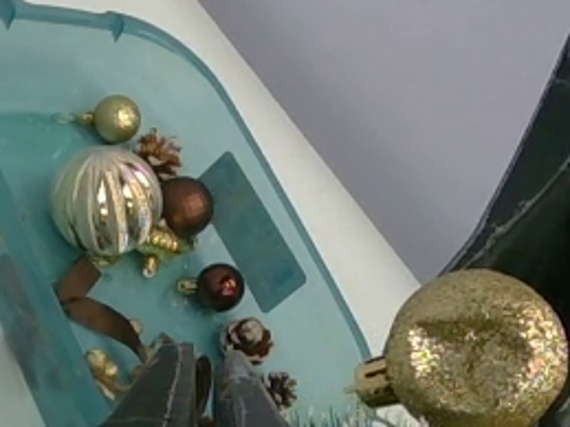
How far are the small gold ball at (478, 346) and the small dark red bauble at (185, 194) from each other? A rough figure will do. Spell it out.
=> Forty-nine centimetres
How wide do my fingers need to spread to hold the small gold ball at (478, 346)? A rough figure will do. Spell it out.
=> Four centimetres
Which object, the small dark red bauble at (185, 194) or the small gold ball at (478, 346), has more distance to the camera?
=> The small dark red bauble
